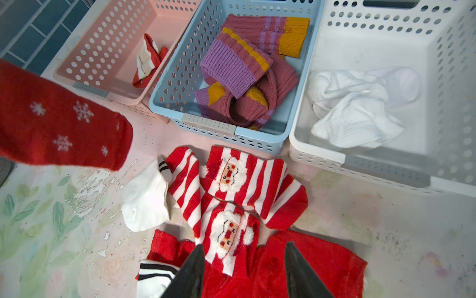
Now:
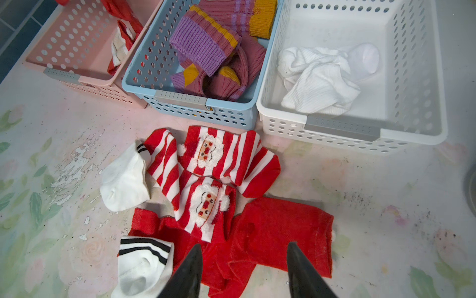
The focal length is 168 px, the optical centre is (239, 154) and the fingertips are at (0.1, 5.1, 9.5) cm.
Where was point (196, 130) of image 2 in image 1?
[219, 151]
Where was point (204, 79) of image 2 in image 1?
[231, 101]
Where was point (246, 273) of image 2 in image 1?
out of view
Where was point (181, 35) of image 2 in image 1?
[213, 59]
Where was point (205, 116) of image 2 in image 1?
[229, 138]
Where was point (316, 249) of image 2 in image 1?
[347, 296]
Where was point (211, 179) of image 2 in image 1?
[233, 206]
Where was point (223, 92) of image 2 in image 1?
[250, 115]
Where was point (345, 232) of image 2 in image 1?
[377, 278]
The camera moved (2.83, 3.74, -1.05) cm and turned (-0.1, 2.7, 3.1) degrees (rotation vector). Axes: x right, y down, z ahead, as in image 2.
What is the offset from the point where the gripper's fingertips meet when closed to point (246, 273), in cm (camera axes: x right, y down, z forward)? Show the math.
Match in image 1: out of view, so can't triangulate
Estimated depth ≈ 22.8 cm
Right of the camera ≈ 0.8 cm
Down from the camera ≈ 15.1 cm
From the fingertips = (right, down, depth) - fingertips = (0.8, 15.1, 22.8) - (0.1, 5.1, 9.5) = (0.7, 10.0, 13.3) cm
Is that point where the fingertips would close? no
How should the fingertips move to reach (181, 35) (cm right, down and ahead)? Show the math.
Match in image 1: (213, 59)
Lens distortion: small, but non-square pixels can throw off triangulation
Estimated depth ≈ 23.4 cm
Right of the camera ≈ -8.1 cm
Down from the camera ≈ -15.5 cm
From the fingertips = (right, down, depth) - fingertips = (-8.1, -15.5, 23.4) - (0.1, 5.1, 9.5) = (-8.2, -20.6, 13.9) cm
Is that point where the fingertips would close? no
